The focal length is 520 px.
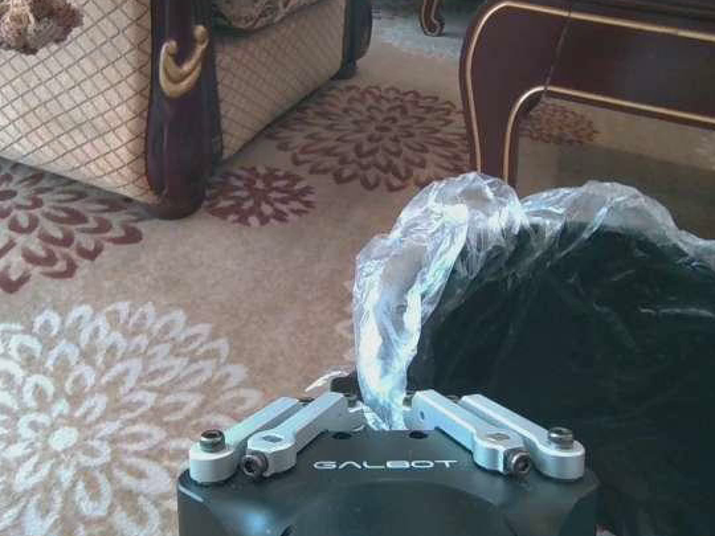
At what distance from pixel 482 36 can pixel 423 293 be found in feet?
2.01

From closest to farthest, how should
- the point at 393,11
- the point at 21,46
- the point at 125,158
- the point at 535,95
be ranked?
the point at 21,46
the point at 535,95
the point at 125,158
the point at 393,11

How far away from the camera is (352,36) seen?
1.45 m

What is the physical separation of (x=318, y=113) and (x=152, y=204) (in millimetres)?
600

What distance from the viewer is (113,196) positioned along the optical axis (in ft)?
3.18

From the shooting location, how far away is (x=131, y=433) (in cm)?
60.2

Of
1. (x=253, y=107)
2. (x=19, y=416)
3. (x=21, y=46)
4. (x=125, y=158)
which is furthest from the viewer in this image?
(x=253, y=107)

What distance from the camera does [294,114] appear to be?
1325mm

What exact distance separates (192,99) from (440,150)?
2.033 ft

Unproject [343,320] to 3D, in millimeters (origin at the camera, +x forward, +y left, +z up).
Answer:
(775, 21, -78)

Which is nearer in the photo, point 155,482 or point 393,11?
point 155,482

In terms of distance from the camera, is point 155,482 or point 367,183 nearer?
point 155,482

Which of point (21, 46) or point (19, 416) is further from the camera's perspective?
point (19, 416)

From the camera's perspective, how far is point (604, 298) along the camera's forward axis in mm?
261

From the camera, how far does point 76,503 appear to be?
53.3 cm

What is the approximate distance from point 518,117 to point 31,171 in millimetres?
915

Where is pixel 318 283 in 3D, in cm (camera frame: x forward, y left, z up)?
(83.8, 6.3, -2.5)

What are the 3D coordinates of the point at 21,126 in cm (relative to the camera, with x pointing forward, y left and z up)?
(84.1, 55.7, 23.6)

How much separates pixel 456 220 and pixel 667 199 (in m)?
1.15

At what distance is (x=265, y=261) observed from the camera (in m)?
0.87

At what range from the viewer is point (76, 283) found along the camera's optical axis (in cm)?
78.2

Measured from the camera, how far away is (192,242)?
88.9 cm

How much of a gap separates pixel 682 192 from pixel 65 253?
1.27 metres
